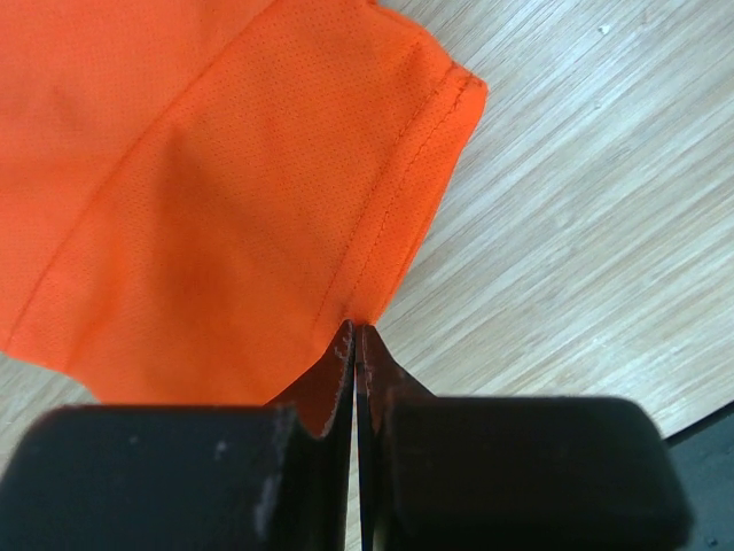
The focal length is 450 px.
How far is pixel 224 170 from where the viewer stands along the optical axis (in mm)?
144

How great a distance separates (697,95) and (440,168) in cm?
8.0

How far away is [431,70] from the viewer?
128 millimetres

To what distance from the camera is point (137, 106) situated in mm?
138

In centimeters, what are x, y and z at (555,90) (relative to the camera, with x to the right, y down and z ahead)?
(5.6, -5.6, 13.4)

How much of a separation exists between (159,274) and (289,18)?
9.4 centimetres

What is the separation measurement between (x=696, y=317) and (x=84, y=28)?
223mm

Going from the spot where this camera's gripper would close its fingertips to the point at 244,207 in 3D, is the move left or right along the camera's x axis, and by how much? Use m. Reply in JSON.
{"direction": "left", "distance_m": 0.037}

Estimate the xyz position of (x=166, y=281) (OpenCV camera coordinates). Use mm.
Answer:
(-71, 1, 159)

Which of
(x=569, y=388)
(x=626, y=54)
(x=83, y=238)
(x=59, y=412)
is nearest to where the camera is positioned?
(x=59, y=412)

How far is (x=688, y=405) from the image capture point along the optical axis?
0.585 ft

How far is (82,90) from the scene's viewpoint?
13.6cm

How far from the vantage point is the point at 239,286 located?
0.16 m

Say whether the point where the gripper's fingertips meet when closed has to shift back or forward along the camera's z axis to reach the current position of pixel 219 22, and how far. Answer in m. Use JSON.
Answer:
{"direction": "back", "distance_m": 0.021}

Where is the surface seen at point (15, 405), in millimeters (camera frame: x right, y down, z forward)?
(-148, 53, 186)

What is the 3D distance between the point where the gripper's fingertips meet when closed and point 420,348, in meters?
0.03

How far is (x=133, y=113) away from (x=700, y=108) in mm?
174

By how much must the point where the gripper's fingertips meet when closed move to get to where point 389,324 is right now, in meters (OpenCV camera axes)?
(0.011, -0.001, 0.017)

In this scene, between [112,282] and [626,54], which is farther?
[112,282]

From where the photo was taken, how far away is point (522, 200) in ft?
0.48

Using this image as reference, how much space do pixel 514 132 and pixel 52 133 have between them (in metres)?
0.15

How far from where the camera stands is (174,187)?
147mm

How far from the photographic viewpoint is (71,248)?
156 millimetres

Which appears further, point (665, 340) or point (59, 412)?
point (665, 340)

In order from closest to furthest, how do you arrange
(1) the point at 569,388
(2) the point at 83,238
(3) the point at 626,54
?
(3) the point at 626,54, (2) the point at 83,238, (1) the point at 569,388
